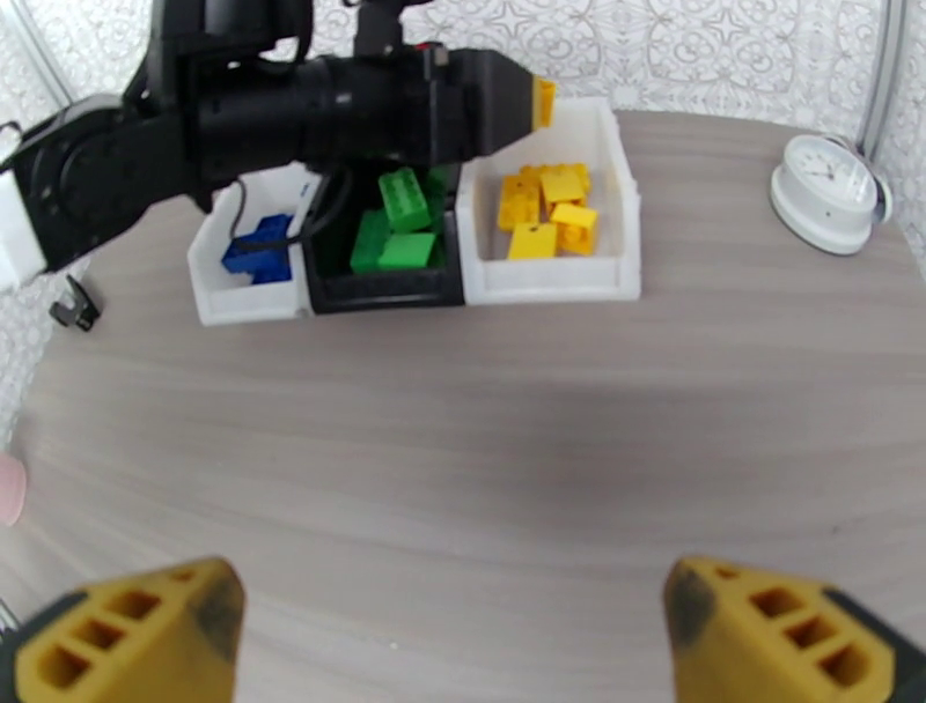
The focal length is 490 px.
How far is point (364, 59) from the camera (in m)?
0.20
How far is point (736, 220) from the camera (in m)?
0.35
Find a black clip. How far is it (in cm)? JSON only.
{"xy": [81, 316], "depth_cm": 47.5}
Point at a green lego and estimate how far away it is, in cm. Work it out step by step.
Pixel: (403, 199)
Endpoints: (386, 207), (423, 195)
Apparent size = √((423 - 386)² + (207 - 195)²) = 39 px
Actual size ≈ 3.2 cm
Distance from the camera = focal length · actual size / apparent size = 490 · 3.2 / 39 = 40.2 cm
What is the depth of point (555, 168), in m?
0.41
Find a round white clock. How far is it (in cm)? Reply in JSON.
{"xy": [828, 195], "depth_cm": 28.9}
